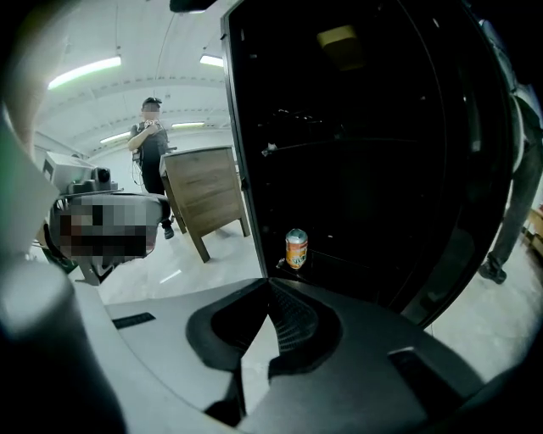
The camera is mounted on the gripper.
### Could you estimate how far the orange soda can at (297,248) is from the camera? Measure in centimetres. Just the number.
36.9

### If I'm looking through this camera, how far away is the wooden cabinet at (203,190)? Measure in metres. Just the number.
0.815

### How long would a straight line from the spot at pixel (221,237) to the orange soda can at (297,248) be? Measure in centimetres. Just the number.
105.8

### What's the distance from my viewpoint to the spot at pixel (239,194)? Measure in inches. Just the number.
41.8

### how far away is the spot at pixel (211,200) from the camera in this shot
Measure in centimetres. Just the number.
88.0

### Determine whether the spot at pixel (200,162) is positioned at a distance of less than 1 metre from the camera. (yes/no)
Yes.

